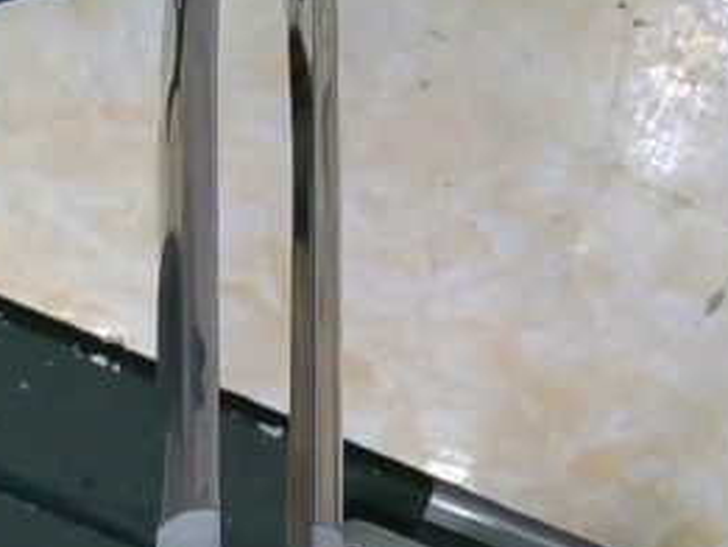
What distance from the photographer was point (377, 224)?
0.318 meters

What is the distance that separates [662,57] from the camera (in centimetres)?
28.9

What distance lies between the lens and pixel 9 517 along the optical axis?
1.240 feet

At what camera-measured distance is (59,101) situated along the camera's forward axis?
0.314 m

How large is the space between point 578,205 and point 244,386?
0.354 ft

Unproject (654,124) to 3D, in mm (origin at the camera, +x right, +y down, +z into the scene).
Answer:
(68, -35, 296)

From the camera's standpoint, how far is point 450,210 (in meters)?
0.314

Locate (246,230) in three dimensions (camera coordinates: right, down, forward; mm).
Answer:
(-32, -11, 323)

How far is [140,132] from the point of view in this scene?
31.5 cm

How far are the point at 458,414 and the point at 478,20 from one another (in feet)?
0.364

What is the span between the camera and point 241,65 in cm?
30.1

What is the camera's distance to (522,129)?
0.988 ft

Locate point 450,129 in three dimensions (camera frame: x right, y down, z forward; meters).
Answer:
(0.021, -0.034, 0.303)

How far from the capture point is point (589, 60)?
291 millimetres
